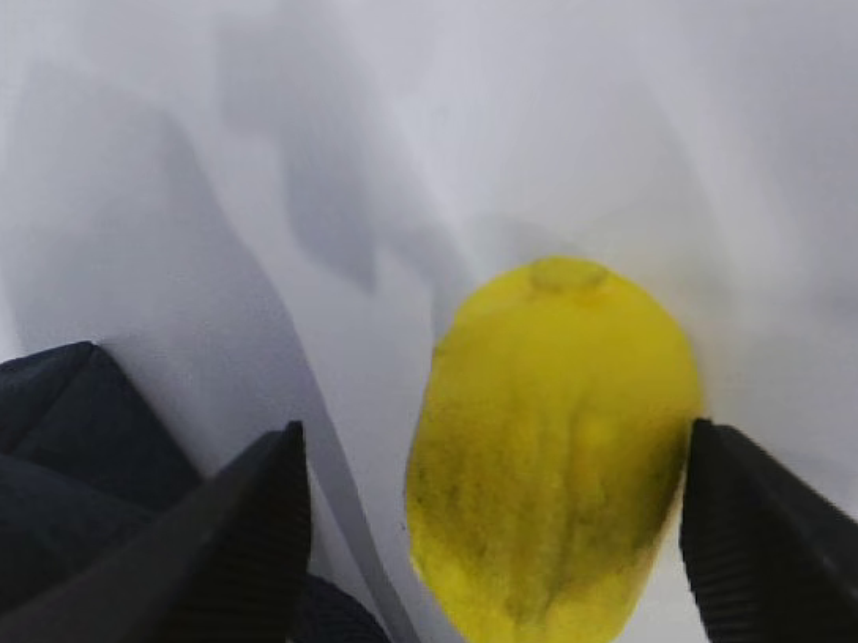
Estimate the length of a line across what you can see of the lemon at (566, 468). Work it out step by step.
True size ≈ 4.3 cm
Edges: (417, 431), (681, 497)
Apparent size = sqrt((681 - 417)^2 + (497 - 431)^2) = 272 px
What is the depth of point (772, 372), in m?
0.126
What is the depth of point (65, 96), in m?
0.254
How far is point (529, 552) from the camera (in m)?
0.109
